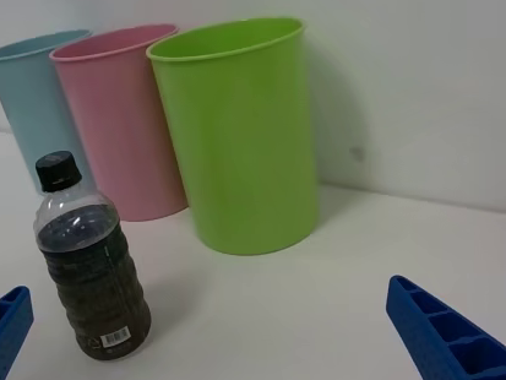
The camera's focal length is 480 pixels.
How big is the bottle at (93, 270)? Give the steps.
Real size: about 18.7 cm
Endpoints: (47, 155), (127, 354)
Size in the image = sqrt((127 - 47)^2 + (354 - 155)^2) = 214 px
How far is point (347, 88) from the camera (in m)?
0.553
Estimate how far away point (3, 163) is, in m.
0.931
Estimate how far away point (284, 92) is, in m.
0.459
